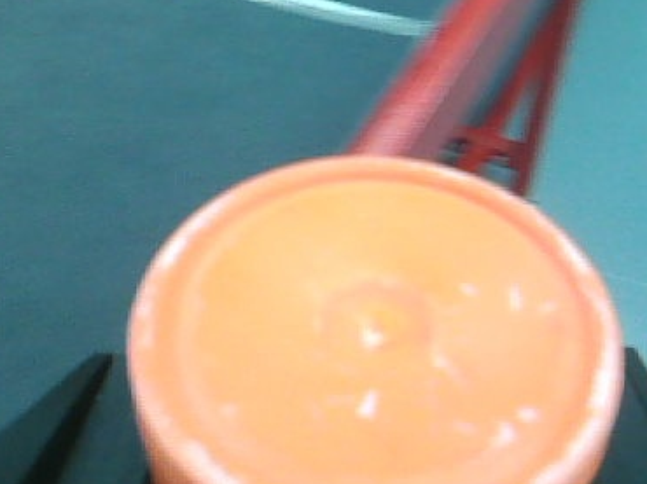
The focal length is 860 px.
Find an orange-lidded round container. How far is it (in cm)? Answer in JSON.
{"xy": [375, 348], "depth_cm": 8.7}
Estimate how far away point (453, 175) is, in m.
0.10
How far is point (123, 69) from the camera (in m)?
0.66
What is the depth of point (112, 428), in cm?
9.8
